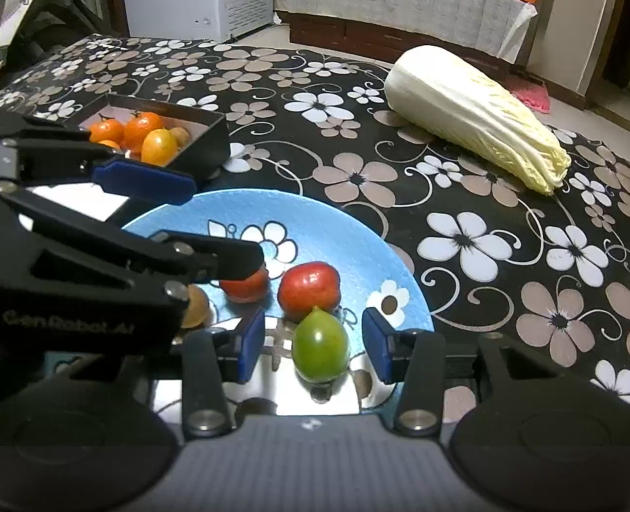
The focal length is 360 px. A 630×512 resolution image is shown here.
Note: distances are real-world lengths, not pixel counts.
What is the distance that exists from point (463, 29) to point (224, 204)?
62.84 inches

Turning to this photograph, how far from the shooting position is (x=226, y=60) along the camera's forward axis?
1.539ft

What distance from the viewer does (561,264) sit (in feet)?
0.805

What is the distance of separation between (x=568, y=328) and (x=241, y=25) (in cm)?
212.6

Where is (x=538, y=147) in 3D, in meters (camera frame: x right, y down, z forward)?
(0.205, -0.096, 0.274)

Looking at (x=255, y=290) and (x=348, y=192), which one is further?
(x=348, y=192)

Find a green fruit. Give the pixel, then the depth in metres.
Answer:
(320, 345), 0.153 metres

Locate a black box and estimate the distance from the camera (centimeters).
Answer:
(204, 143), 26.4 centimeters

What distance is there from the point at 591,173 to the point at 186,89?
0.517 metres

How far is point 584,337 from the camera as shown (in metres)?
0.203

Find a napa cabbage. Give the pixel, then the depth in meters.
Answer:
(477, 112), 0.288 meters

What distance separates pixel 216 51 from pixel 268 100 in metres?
0.212

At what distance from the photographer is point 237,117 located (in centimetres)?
35.9

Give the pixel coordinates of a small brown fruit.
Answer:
[196, 306]

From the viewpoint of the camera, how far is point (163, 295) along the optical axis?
3.58 inches

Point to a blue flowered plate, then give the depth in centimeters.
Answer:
(346, 230), 21.9 centimeters

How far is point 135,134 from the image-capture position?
0.924 feet

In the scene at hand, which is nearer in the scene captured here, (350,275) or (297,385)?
(297,385)

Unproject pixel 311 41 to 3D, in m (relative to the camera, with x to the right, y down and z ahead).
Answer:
(-0.016, -1.140, 1.685)

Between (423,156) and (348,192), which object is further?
(423,156)

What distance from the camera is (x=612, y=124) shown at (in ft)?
4.884

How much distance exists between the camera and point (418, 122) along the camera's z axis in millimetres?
342
